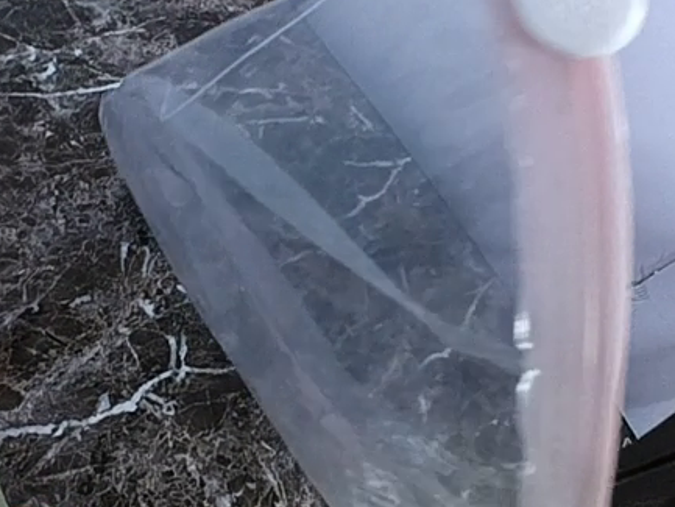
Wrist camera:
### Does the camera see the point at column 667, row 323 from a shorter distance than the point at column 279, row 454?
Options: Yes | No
No

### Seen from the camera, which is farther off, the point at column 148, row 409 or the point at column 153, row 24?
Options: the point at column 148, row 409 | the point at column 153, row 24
the point at column 153, row 24

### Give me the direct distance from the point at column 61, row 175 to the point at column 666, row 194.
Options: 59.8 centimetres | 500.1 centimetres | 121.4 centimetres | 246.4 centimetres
59.8 centimetres

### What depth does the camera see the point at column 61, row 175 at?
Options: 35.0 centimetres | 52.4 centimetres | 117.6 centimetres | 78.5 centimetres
35.0 centimetres

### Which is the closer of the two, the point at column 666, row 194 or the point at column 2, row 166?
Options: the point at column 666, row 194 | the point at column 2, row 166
the point at column 2, row 166

